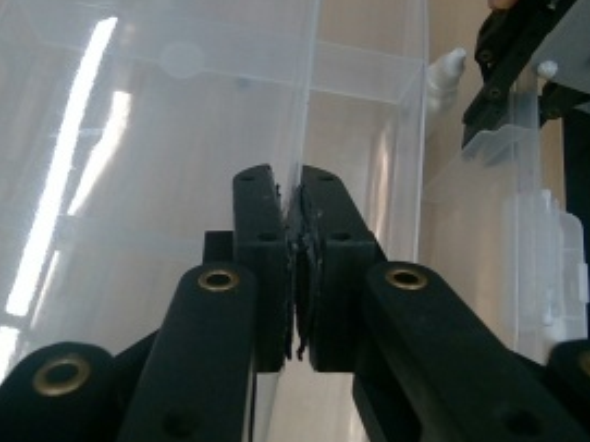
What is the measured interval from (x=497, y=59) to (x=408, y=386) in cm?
21.2

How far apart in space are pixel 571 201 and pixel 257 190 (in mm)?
344

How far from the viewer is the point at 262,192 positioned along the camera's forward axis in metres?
0.113

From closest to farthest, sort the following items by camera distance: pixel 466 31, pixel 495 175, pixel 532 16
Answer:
pixel 532 16 < pixel 495 175 < pixel 466 31

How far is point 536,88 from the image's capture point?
240 millimetres

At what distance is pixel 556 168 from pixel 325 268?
12.53 inches

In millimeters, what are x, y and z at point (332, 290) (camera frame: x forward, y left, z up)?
(87, -6, -13)

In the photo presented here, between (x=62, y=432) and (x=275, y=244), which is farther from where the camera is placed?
(x=275, y=244)

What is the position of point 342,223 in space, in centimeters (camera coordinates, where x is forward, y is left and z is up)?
(9.4, -0.9, 0.0)

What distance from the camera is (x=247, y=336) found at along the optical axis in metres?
0.065

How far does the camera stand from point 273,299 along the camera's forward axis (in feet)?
0.283

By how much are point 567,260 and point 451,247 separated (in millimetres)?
71

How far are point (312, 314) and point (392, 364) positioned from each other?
0.076 feet

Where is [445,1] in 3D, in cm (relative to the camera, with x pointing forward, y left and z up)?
(36.9, -11.4, 16.8)

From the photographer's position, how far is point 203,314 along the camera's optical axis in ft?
0.227

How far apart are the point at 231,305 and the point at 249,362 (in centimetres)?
1.3

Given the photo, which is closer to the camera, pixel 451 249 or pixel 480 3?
pixel 451 249

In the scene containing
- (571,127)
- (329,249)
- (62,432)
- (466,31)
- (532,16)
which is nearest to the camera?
(62,432)

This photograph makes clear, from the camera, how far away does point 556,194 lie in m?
0.341

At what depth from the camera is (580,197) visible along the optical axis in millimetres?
382

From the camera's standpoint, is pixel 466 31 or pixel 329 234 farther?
pixel 466 31

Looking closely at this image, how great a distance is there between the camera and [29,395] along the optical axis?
5.4 cm

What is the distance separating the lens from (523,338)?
0.691 feet
